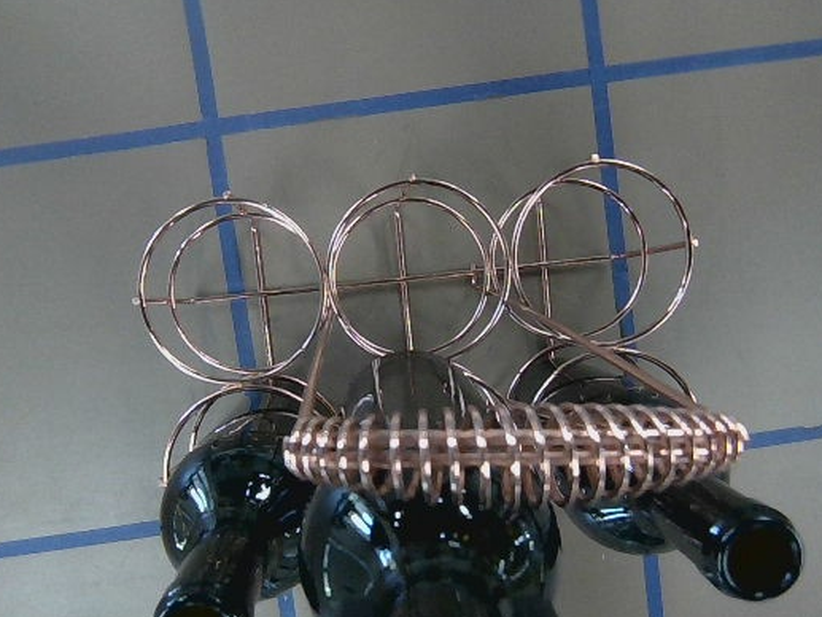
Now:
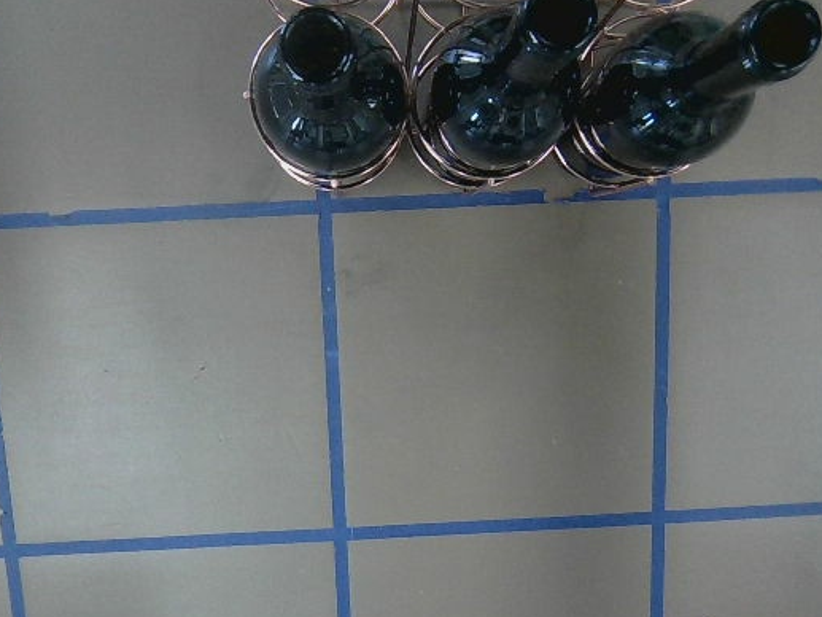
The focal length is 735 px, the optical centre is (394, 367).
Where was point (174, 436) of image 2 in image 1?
out of view
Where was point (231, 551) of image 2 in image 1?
out of view
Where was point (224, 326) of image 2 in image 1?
out of view
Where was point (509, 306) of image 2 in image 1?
hidden
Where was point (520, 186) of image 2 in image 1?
hidden
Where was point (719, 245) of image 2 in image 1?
hidden
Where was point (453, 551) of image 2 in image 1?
out of view
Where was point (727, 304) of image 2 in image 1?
hidden
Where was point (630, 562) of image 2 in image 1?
out of view
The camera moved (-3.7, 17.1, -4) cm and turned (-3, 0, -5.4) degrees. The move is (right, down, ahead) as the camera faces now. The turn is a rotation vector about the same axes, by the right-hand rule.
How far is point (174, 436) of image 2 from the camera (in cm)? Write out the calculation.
Match in image 1: out of view, so can't triangulate
Estimated depth ≈ 53.3 cm
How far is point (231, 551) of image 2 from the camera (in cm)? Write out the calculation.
Match in image 1: out of view, so can't triangulate
Estimated depth ≈ 54.6 cm
